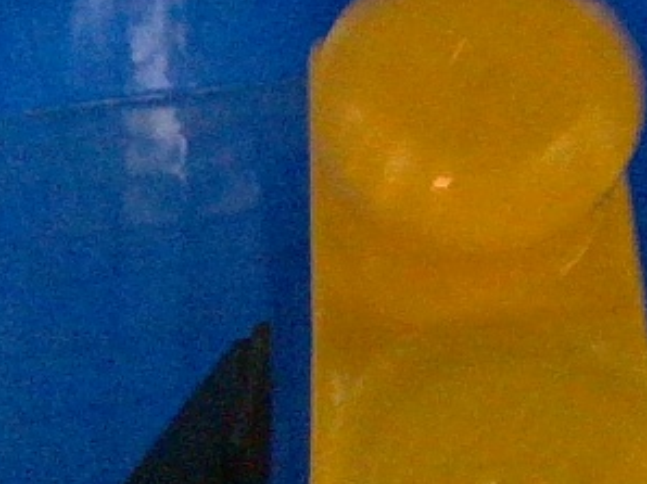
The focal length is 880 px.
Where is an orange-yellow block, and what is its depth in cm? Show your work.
Location: (476, 352)
Opposite edges: (313, 319), (645, 319)
Size in pixels = 645 - 313 = 332 px
Actual size ~ 3.0 cm
Distance from the camera = focal length * actual size / size in pixels = 880 * 3.0 / 332 = 8.0 cm
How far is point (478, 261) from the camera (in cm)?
7.6
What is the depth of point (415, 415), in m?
0.070
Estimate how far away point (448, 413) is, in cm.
7.0
